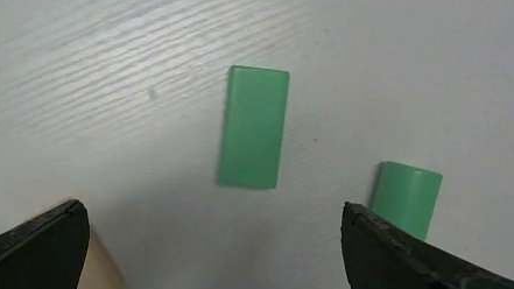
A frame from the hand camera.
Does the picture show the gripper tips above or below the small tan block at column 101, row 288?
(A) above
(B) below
A
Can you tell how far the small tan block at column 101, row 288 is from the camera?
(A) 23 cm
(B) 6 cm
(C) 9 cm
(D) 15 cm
A
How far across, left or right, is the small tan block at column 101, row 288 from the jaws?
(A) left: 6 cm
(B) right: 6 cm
A
